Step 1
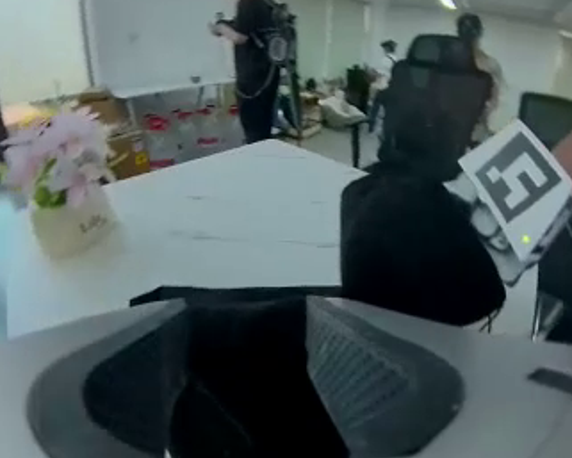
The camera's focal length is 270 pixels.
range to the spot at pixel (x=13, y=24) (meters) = 1.10
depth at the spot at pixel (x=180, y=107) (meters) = 2.11
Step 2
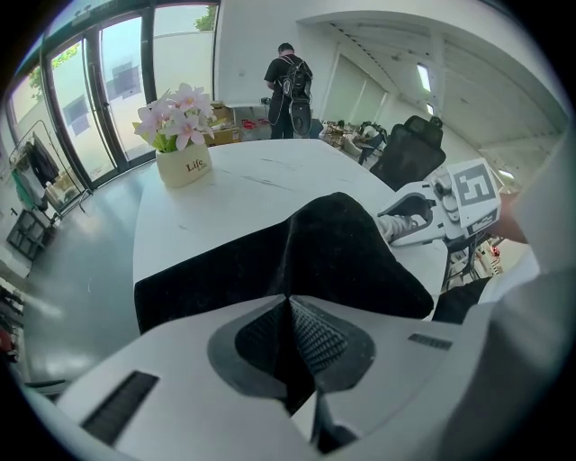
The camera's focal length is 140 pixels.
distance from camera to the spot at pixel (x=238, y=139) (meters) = 1.52
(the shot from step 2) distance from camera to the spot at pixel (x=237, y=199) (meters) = 0.25
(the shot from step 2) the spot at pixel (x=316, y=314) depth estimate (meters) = 0.08
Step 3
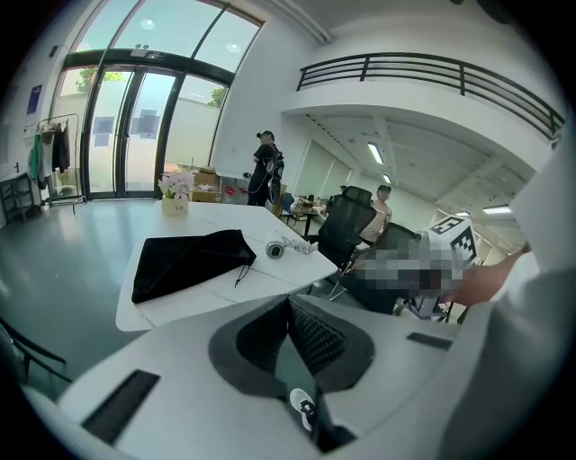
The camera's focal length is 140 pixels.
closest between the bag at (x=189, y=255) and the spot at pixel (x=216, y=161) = bag at (x=189, y=255)
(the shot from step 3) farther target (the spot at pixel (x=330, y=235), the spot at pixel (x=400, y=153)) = spot at pixel (x=400, y=153)
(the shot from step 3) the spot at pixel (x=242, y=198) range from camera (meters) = 2.44
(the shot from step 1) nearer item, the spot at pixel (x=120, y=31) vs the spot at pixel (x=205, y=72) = spot at pixel (x=120, y=31)
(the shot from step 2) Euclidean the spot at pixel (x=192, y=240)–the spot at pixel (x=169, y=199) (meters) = 0.13
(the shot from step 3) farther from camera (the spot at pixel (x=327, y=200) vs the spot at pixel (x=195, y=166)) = spot at pixel (x=327, y=200)
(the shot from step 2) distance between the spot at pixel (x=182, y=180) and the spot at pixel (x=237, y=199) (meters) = 0.14
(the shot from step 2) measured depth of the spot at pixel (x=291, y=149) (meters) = 0.44
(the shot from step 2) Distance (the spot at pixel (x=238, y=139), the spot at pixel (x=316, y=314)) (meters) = 1.97
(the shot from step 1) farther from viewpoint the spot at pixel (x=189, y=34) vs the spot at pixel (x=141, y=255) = spot at pixel (x=189, y=34)
